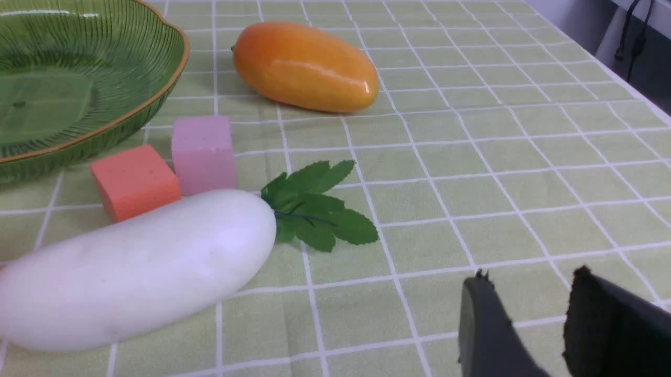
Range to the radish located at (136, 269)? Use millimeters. 200 mm
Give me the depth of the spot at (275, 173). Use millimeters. 324 mm
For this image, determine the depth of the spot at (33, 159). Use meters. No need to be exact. 0.27 m
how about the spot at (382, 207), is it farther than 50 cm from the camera no
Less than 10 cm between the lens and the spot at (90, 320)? no
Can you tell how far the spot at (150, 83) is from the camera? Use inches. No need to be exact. 15 in
